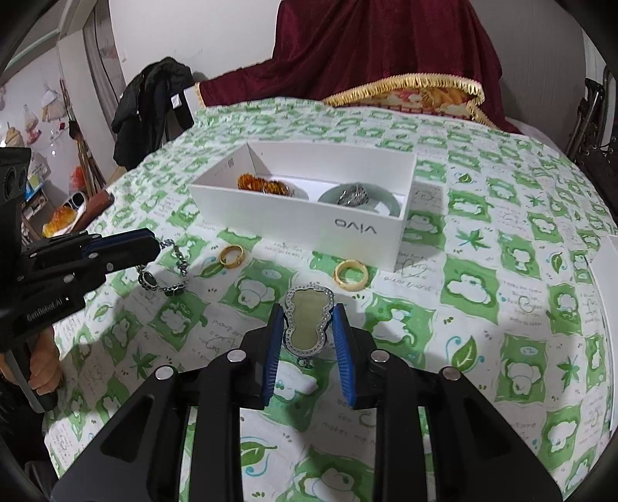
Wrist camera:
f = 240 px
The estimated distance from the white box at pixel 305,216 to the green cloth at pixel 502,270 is 5.9 in.
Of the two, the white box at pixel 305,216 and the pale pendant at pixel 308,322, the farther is the white box.
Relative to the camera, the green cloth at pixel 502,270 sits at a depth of 5.2 in.
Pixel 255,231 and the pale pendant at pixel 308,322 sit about 3.9 in from each other.
